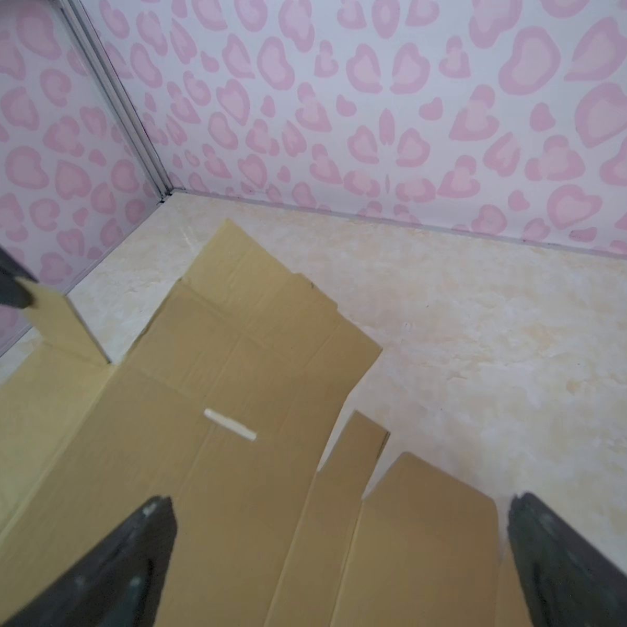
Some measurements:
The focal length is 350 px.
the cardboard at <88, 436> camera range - 17.7 cm
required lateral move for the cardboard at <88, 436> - left
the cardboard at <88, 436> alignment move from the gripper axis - left 12.5 cm, down 4.4 cm
